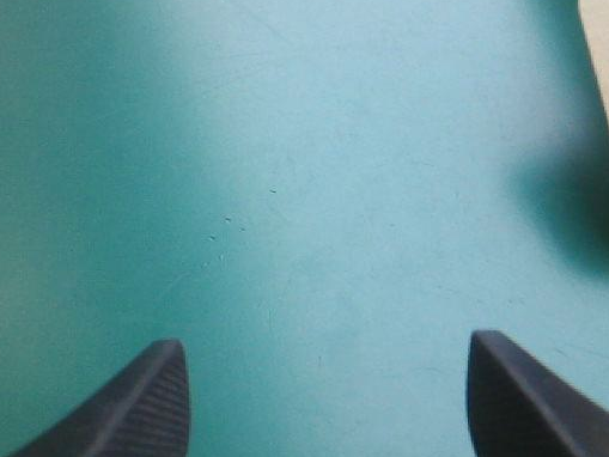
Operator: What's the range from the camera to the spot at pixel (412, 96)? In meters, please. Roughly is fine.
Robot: 0.34
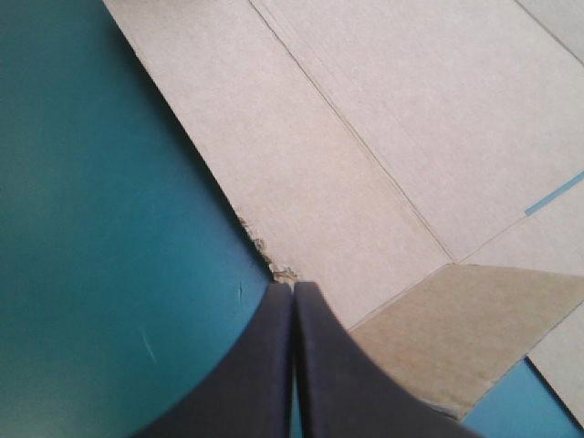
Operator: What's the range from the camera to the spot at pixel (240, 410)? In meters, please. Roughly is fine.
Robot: 0.07
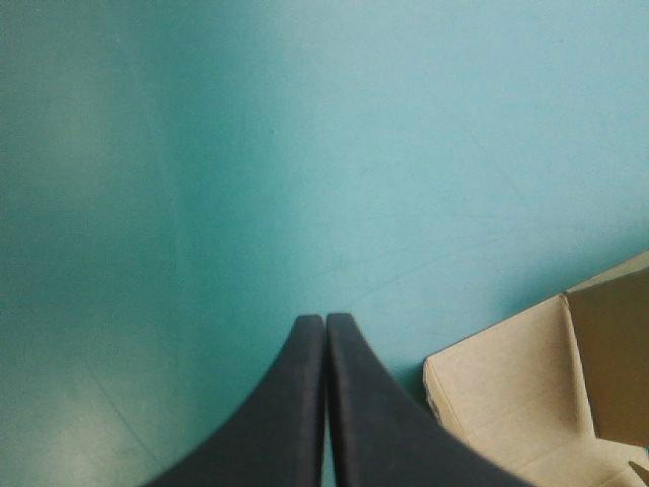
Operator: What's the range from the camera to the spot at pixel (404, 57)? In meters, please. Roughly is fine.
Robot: 0.36
